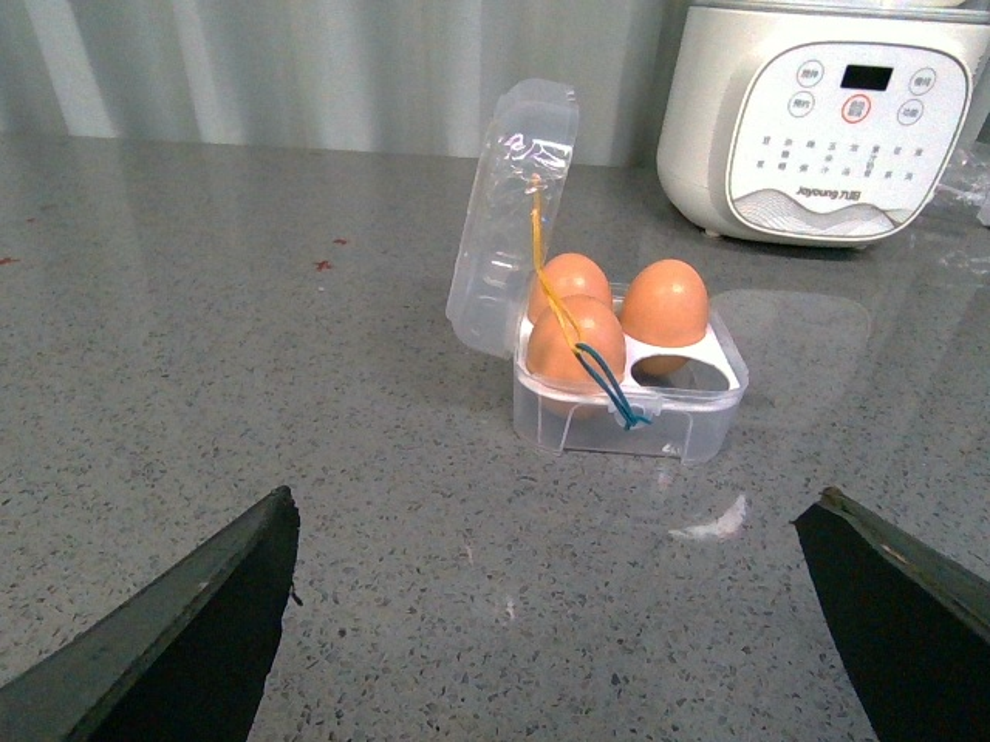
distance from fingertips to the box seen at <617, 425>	16.0 centimetres.
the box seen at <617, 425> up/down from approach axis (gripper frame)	Down 7.5 centimetres.
